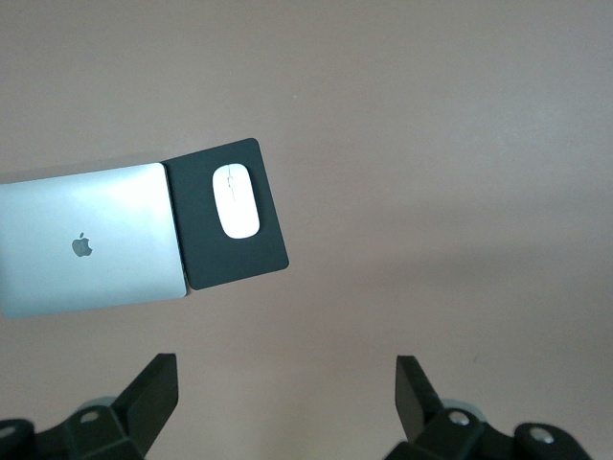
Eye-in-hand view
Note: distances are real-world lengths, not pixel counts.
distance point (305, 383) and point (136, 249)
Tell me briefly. Close to 0.345 m.
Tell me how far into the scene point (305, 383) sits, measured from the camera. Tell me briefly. 0.609 m or so.
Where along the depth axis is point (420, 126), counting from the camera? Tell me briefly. 0.560 m.
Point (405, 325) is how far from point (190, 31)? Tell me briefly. About 0.559 m apart.
